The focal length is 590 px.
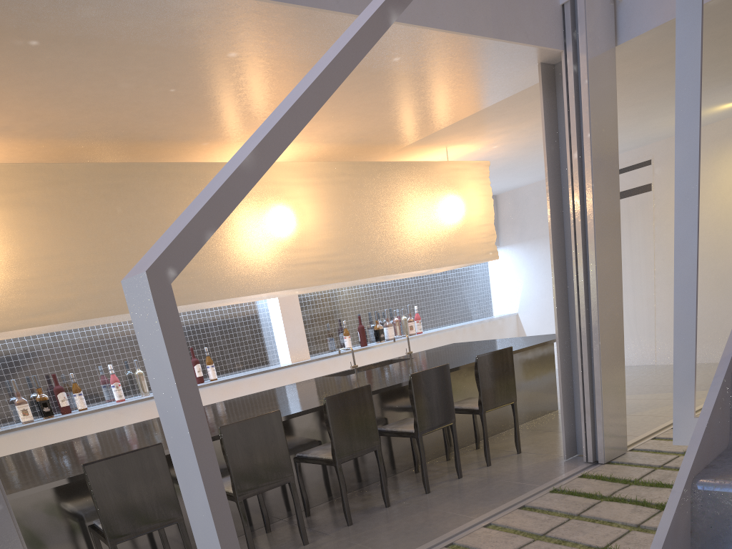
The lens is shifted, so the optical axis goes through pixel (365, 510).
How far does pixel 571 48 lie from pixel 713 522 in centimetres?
171

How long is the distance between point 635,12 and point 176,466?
2146 millimetres

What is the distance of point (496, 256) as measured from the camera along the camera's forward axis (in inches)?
109

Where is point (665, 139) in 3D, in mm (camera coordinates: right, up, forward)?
(1649, 2041, 3233)

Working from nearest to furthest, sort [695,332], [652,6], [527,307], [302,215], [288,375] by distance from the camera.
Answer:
[695,332] < [652,6] < [302,215] < [288,375] < [527,307]

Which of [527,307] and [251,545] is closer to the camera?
[251,545]

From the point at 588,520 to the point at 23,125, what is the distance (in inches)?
71.1

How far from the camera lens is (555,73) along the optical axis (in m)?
1.78

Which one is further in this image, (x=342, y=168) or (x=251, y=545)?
(x=342, y=168)

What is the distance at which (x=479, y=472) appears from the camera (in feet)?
7.17

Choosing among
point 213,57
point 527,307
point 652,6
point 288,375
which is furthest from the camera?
point 527,307

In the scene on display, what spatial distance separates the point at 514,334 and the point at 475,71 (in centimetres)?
276

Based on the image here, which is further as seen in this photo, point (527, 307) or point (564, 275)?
point (527, 307)

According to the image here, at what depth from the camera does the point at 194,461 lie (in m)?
0.23

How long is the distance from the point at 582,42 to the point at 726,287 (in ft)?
6.99

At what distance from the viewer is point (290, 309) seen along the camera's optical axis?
10.8 ft

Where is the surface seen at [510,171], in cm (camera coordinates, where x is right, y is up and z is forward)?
(82, 193, 334)

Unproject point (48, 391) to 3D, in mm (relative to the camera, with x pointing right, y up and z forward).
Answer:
(-1473, 554, 2726)

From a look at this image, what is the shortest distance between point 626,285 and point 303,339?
2.04 m

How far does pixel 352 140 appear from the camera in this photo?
2177mm

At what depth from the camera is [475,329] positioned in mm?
4096

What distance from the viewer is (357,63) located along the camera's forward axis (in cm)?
26

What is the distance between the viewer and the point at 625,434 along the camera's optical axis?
6.77 feet
